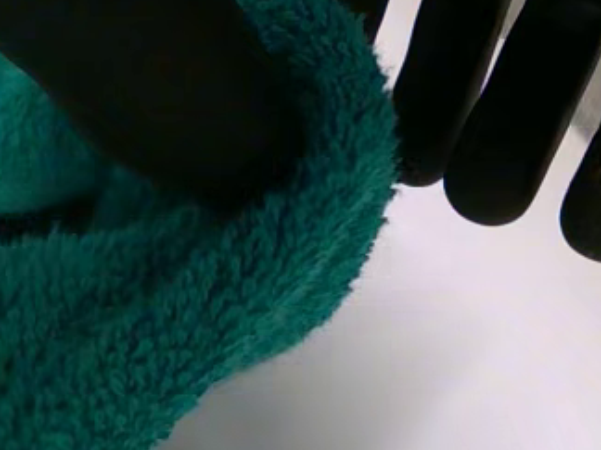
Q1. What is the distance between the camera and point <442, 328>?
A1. roughly 0.342 m

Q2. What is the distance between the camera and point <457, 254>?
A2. roughly 0.387 m

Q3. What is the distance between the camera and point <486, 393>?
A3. roughly 0.331 m

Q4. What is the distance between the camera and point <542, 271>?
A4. roughly 0.429 m

